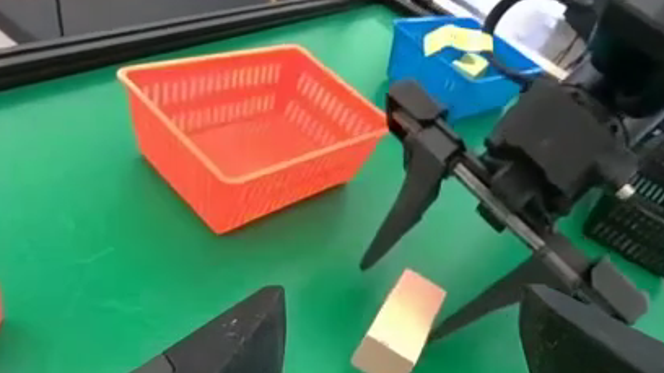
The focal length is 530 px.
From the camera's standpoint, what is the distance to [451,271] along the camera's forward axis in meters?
0.377

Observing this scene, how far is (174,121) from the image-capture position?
1.230ft

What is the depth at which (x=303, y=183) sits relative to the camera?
352 mm

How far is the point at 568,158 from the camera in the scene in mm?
244

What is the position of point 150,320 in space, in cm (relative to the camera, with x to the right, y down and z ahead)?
(-9.6, 7.1, 27.7)

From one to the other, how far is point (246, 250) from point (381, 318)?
0.324ft

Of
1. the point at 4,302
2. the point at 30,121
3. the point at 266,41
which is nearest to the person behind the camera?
the point at 4,302

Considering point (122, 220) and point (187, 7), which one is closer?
point (122, 220)

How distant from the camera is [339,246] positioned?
14.24 inches

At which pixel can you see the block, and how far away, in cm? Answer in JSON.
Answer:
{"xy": [399, 328], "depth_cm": 28.7}

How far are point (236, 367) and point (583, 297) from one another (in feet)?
0.779

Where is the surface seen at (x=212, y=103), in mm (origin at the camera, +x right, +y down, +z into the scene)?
(-87, -60, 393)

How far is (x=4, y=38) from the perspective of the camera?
6.004 ft

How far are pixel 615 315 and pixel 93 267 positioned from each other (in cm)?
27.7

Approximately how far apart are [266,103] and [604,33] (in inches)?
10.34

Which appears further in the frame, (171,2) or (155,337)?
(171,2)

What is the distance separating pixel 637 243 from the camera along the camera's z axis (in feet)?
1.446

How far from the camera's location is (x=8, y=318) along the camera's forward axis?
0.255 metres
